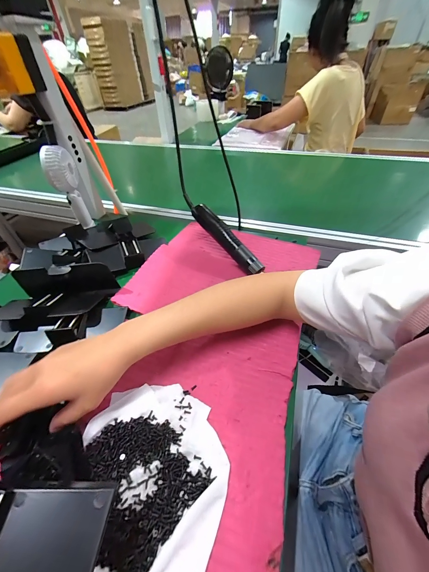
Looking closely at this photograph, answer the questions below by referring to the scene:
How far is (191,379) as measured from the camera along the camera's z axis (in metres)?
0.319

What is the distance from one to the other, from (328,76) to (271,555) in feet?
4.379

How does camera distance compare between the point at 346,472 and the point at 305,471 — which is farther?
the point at 305,471

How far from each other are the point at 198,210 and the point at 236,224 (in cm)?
14.8

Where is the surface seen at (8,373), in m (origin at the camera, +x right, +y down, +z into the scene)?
(-0.256, 0.108, 0.295)

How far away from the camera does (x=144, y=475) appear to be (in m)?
0.243

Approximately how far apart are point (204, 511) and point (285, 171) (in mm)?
1184

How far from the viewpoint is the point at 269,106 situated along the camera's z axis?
1.513 meters

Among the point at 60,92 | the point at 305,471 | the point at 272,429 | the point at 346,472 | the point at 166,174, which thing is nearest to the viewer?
the point at 272,429

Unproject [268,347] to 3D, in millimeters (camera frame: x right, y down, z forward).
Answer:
(79, 90, 347)

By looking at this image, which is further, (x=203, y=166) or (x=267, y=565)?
(x=203, y=166)

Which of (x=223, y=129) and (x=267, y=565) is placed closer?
(x=267, y=565)

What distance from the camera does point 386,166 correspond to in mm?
1034

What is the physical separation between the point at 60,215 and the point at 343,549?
103.0 centimetres

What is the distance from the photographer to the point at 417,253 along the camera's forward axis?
0.232 m

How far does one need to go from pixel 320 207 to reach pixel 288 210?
0.159 metres

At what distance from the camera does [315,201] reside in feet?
3.908

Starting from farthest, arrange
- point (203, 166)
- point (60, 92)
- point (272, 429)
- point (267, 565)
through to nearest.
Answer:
point (203, 166) > point (60, 92) > point (272, 429) > point (267, 565)

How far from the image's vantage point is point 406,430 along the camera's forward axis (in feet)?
0.707

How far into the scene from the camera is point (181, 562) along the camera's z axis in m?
0.202

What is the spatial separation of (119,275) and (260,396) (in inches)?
13.82

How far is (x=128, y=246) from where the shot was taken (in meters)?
0.501

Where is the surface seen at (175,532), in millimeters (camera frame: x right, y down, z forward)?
(-35, 222, 213)
